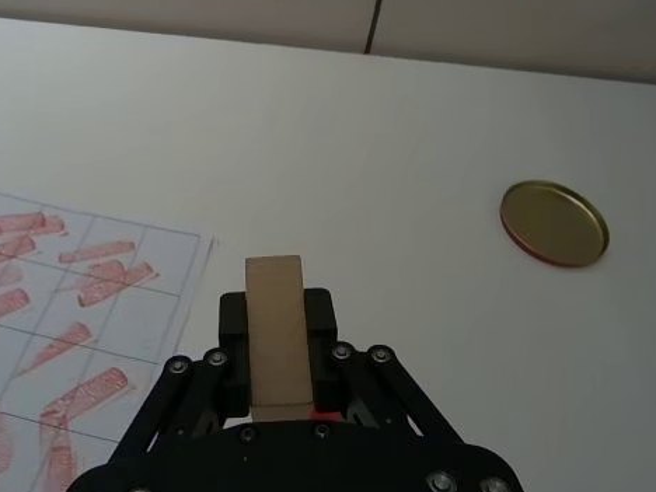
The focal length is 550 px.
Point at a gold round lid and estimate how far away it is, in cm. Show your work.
Location: (550, 220)
Edges: (504, 199), (604, 249)
Size in the image = sqrt((604 - 504)^2 + (249 - 199)^2) = 112 px
True size ≈ 6.9 cm
Distance = focal length * true size / size in the image = 550 * 6.9 / 112 = 33.9 cm
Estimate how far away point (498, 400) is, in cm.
29.0
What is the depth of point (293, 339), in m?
0.153
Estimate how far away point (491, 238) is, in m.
0.350
